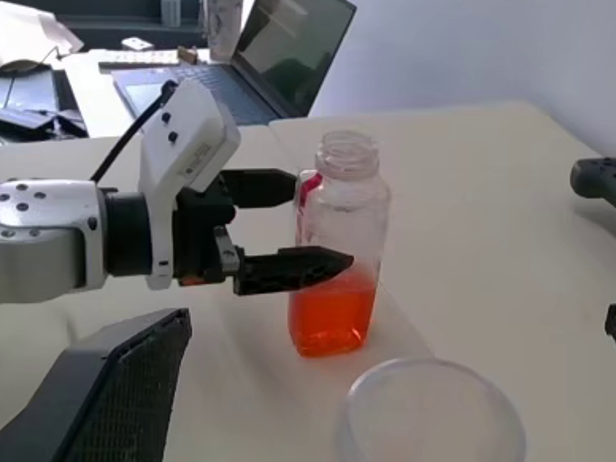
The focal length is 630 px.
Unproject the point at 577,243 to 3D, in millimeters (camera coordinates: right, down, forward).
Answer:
(260, 13, 591)

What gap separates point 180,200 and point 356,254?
114 millimetres

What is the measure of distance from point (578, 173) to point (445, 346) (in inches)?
10.47

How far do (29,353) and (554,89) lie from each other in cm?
70.6

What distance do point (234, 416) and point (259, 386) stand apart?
30 millimetres

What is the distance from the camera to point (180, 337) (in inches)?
3.94

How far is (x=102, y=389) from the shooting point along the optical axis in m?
0.071

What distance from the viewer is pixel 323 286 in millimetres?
397

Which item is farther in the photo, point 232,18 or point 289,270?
point 232,18

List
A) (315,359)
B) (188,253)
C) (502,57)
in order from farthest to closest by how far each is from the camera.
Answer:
(502,57)
(315,359)
(188,253)

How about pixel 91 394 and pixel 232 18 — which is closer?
pixel 91 394

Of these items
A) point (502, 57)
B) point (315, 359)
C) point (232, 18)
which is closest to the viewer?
point (315, 359)

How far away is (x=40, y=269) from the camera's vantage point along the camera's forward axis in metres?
0.323

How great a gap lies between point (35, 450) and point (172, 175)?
10.39 inches

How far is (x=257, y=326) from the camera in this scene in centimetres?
46.0

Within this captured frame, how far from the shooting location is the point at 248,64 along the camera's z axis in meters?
1.257

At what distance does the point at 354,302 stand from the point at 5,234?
0.694 ft

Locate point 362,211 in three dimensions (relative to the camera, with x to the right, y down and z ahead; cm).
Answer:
(3.3, -1.1, 37.3)

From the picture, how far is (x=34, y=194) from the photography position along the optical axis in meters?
0.334

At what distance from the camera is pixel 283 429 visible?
1.262ft

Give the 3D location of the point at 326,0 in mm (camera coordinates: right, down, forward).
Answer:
(32, -377, 1050)

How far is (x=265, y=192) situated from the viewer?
0.423 meters

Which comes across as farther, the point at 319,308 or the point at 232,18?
the point at 232,18
